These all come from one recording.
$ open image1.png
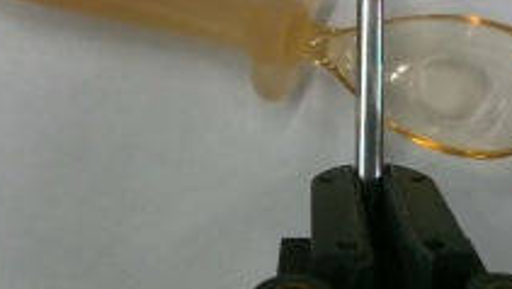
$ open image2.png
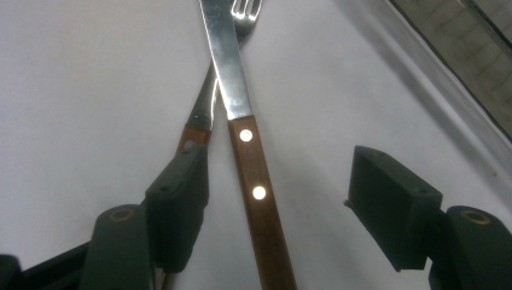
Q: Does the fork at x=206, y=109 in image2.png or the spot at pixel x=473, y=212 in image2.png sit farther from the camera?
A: the fork at x=206, y=109 in image2.png
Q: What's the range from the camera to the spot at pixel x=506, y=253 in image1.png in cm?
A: 11 cm
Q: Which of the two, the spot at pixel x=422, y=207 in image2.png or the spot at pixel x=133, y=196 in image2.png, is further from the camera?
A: the spot at pixel x=133, y=196 in image2.png
